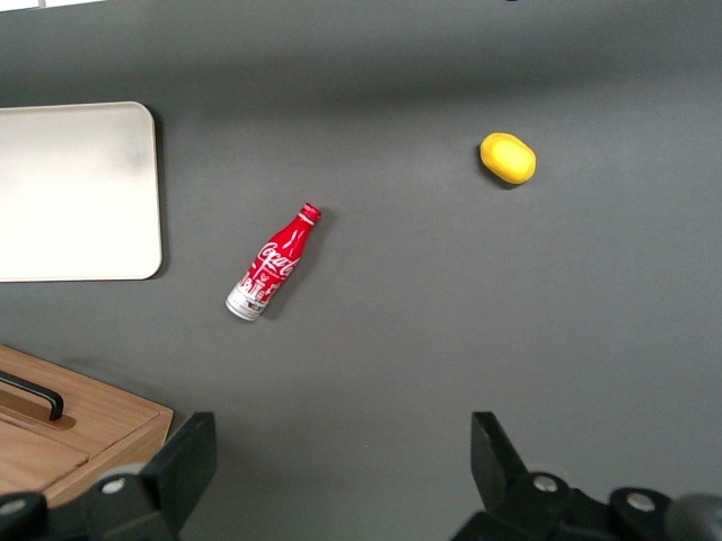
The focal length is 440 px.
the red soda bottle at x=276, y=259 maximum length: 19.3 cm.
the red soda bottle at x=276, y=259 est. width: 5.1 cm.
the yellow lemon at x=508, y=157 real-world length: 8.3 cm.
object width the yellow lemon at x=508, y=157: 5.5 cm.
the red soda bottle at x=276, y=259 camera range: 61.3 cm.
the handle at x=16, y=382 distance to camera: 57.9 cm.
